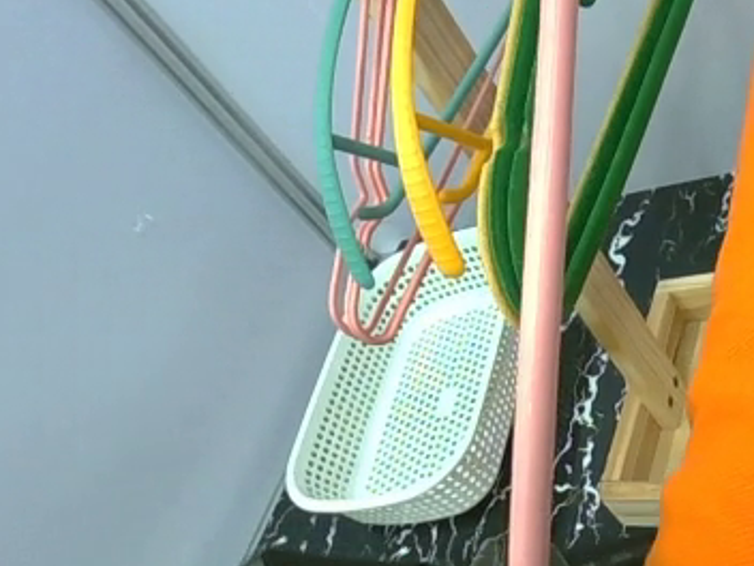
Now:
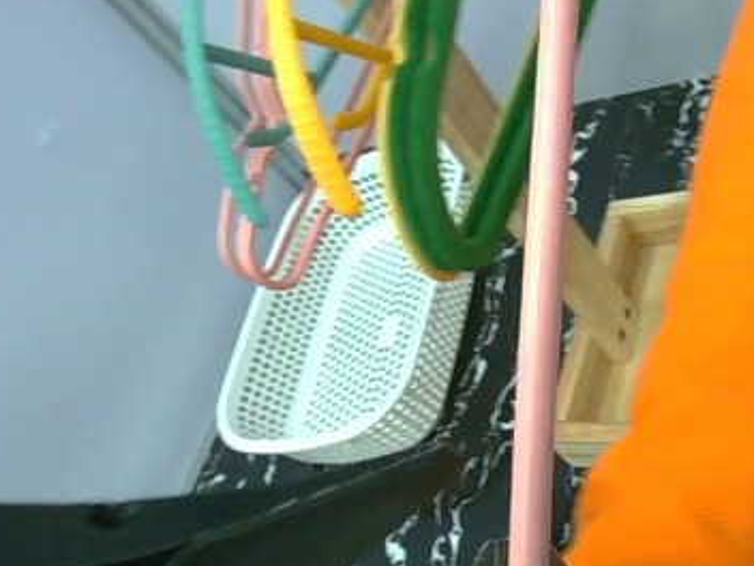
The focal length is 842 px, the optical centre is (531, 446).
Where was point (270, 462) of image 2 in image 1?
[333, 523]
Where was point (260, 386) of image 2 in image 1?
[325, 452]
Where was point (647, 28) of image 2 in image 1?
[690, 127]
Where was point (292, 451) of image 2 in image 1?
[354, 510]
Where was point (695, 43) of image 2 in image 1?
[734, 139]
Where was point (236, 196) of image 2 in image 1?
[347, 261]
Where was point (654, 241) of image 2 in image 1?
[699, 316]
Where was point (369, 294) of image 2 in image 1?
[428, 369]
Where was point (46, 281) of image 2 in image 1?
[132, 354]
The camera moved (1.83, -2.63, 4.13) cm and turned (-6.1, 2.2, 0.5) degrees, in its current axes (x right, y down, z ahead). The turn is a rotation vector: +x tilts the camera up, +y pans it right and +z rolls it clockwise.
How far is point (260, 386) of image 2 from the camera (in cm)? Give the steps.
Match in image 1: (325, 452)
Lens distortion: small
Corrected for the turn = (325, 452) rotated by (6.1, -2.2, -0.5) degrees = (289, 364)
Parallax in x = 289 - 260 = 29 px
Pixels from centre = 289 - 531 = -242 px
Depth = (focal length · move right - pixels from centre · move ahead) / parallax = (842 · 1.83 - (-242) · 4.13) / 29 = (1540.86 - (-999.46)) / 29 = 2540.32 / 29 = 87.6 cm
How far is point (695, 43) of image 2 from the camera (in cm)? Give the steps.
Match in image 1: (734, 139)
Lens distortion: small
Corrected for the turn = (734, 139) rotated by (6.1, -2.2, -0.5) degrees = (705, 34)
Parallax in x = 705 - 695 = 10 px
Pixels from centre = 705 - 531 = 174 px
Depth = (focal length · move right - pixels from centre · move ahead) / parallax = (842 · 1.83 - 174 · 4.13) / 10 = (1540.86 - 718.62) / 10 = 822.24 / 10 = 82.2 cm
